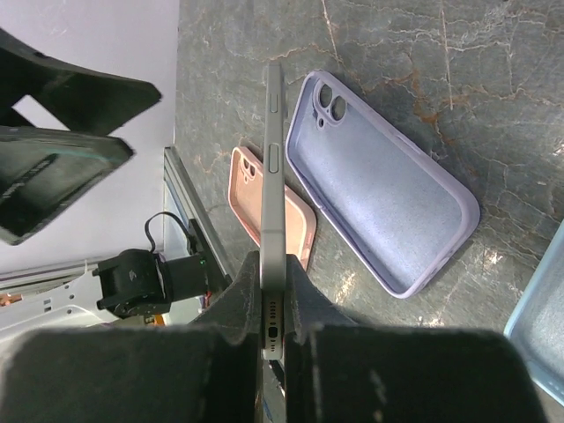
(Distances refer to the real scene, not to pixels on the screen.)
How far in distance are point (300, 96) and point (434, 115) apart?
10.8cm

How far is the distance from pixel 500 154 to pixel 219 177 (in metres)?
0.354

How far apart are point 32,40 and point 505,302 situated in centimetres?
66.5

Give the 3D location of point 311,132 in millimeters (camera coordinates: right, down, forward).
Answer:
(24, -60, 261)

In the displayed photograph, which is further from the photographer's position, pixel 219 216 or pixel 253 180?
pixel 219 216

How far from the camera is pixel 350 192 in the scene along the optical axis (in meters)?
0.235

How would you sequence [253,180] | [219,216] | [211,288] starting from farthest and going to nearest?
[211,288], [219,216], [253,180]

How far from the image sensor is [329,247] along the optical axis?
0.266m

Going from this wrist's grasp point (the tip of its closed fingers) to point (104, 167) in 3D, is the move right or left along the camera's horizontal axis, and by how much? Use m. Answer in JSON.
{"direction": "left", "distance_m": 0.092}

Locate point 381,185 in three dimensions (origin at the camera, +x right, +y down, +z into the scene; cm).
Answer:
(6.1, -1.6, 21.0)

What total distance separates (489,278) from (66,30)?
25.18 inches

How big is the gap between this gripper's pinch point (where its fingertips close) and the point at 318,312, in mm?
66

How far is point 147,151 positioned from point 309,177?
54.4cm

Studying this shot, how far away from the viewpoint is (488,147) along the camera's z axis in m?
0.152

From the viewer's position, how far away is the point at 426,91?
0.175m

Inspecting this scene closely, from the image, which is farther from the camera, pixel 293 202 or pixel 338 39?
pixel 293 202

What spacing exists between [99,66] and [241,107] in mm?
356

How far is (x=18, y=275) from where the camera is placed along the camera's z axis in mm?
736

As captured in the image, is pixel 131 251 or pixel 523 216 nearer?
pixel 523 216

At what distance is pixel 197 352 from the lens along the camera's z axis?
0.109 ft

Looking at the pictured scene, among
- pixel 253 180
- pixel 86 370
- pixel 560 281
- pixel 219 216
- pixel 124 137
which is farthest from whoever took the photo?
pixel 124 137

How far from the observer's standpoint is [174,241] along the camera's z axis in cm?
74.4

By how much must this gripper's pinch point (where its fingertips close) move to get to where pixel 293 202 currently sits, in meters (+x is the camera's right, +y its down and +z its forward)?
(0.013, -0.029, 0.131)

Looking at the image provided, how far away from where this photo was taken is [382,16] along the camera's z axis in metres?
0.191

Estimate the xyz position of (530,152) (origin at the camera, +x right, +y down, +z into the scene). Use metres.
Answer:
(0.101, -0.024, 0.138)

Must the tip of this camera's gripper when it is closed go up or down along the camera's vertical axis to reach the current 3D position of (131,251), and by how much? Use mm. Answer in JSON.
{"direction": "down", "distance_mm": 34}

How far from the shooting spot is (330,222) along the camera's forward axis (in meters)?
0.239
